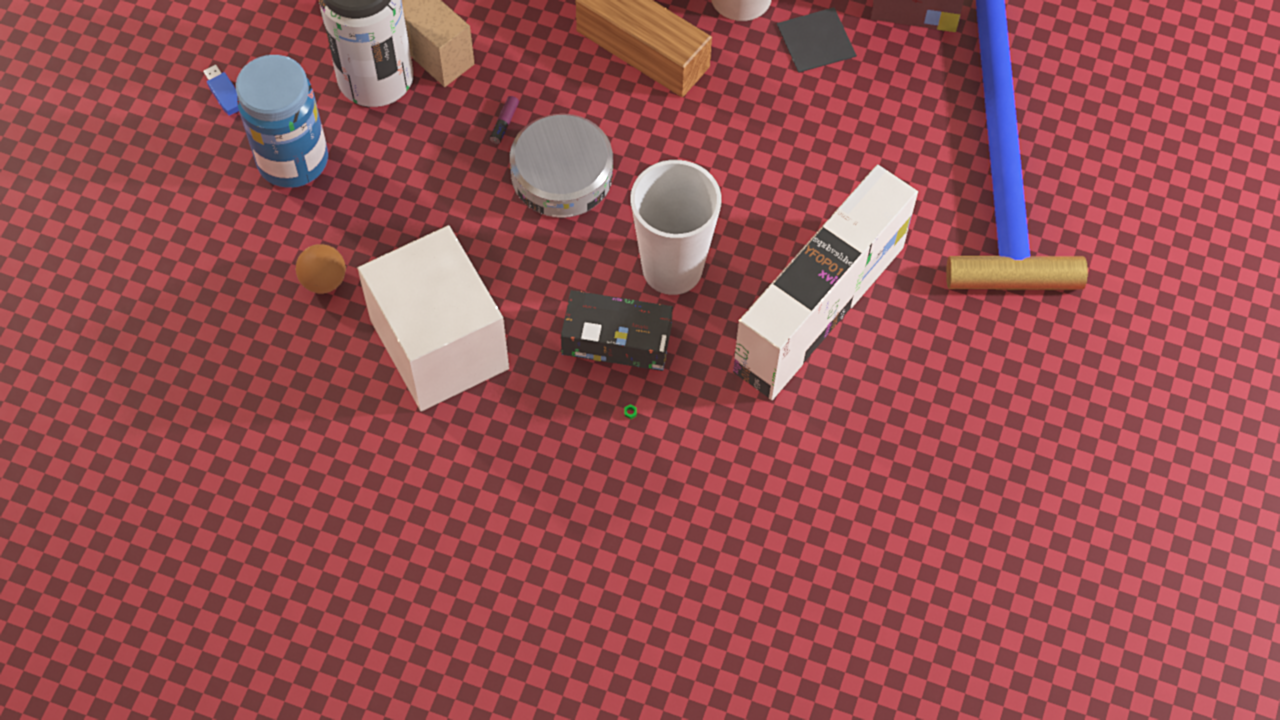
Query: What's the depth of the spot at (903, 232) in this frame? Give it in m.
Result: 1.57 m.
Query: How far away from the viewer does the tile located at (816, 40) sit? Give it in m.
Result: 1.70 m from the camera.
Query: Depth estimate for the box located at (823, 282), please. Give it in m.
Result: Depth: 1.49 m.
